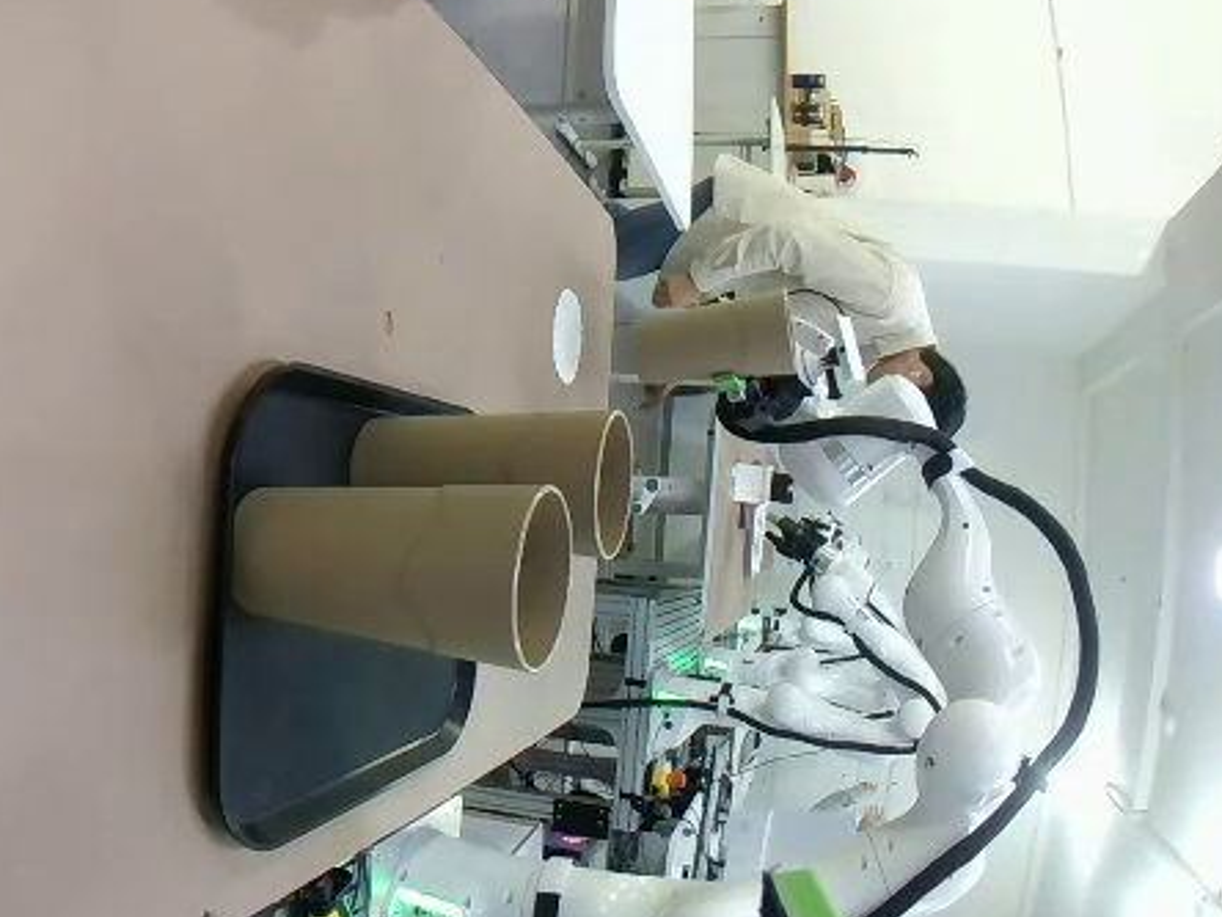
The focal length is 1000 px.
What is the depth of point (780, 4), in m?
3.594
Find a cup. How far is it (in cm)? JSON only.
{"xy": [458, 571], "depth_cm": 42.7}
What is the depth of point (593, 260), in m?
1.068
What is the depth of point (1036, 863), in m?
4.155
